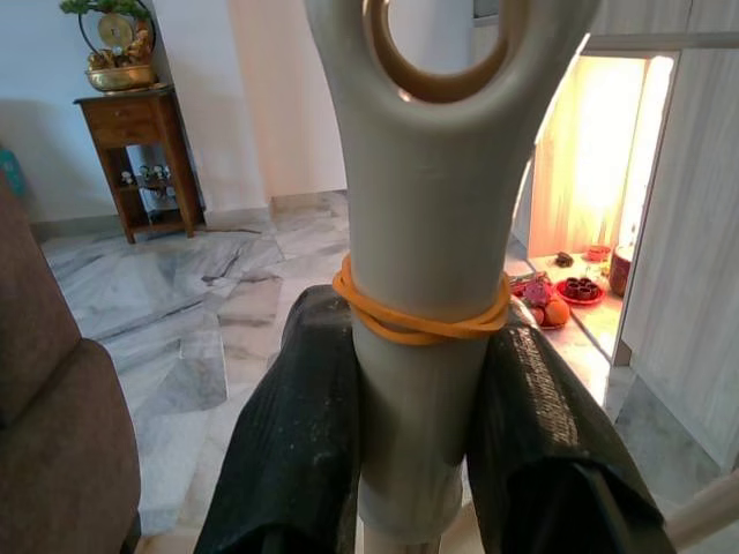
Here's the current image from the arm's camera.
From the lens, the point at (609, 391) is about one hundred sixteen centimetres away.
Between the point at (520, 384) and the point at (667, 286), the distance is one hundred twelve centimetres.
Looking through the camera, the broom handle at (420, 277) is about six centimetres away.
